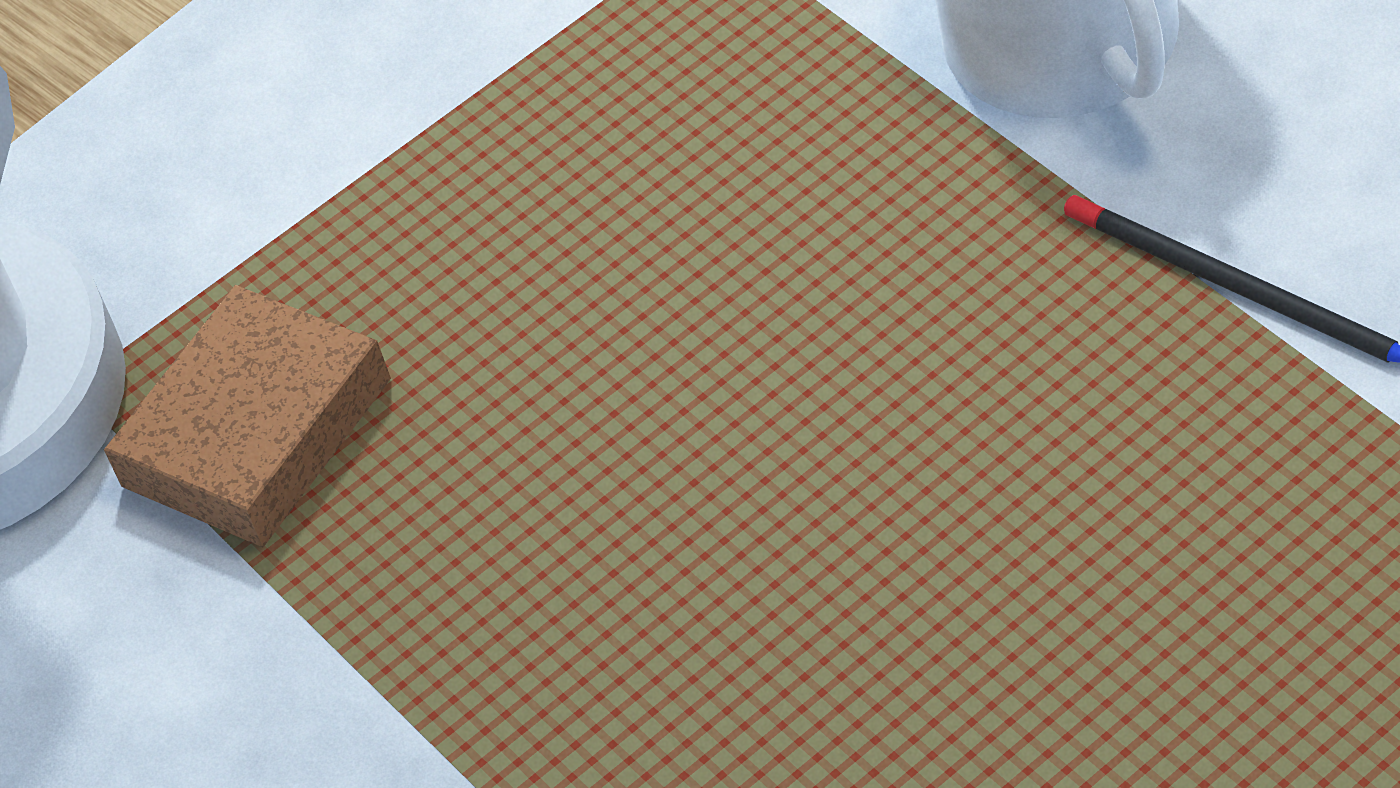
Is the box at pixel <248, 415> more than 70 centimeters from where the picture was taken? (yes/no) yes
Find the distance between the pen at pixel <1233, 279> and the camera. about 130 centimeters
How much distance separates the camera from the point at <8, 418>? about 132 centimeters
